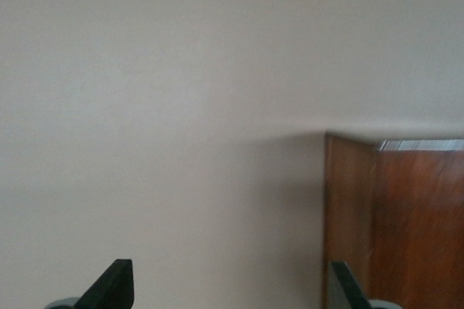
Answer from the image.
lateral correction for the box seen at 446,236 ... 20.9 centimeters to the right.
the box seen at 446,236 distance along gripper axis ... 16.9 centimeters.
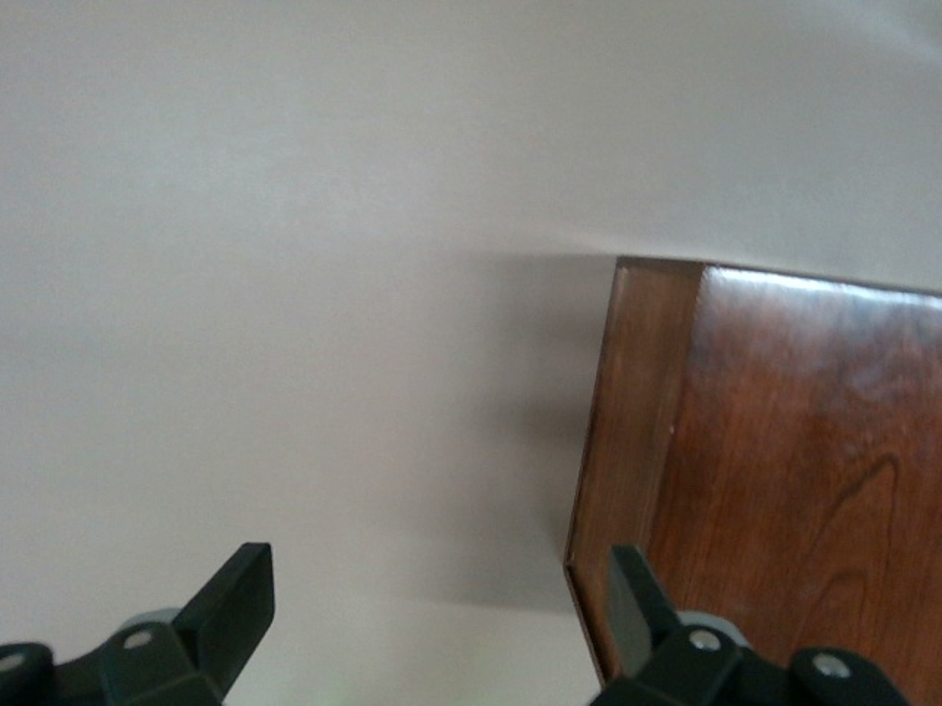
lateral correction for the box seen at 780,484 ... 22.4 centimeters to the right.
the box seen at 780,484 distance along gripper axis ... 23.0 centimeters.
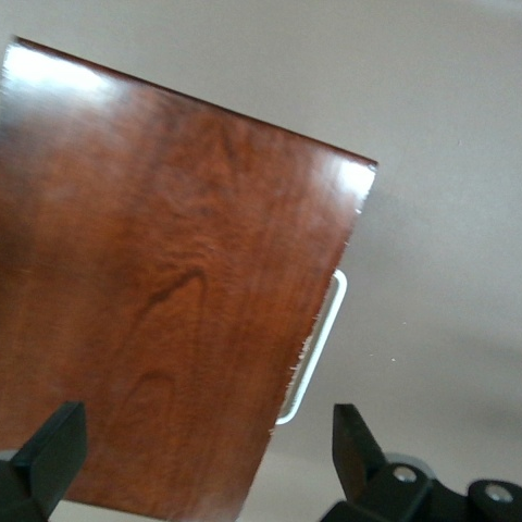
lateral correction for the box seen at 156,305 ... 4.9 centimeters to the left.
the box seen at 156,305 distance along gripper axis ... 15.5 centimeters.
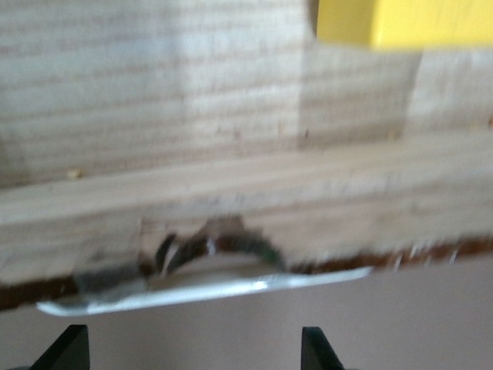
lateral correction for the handle seen at 204,288 ... 0.6 centimeters to the right.
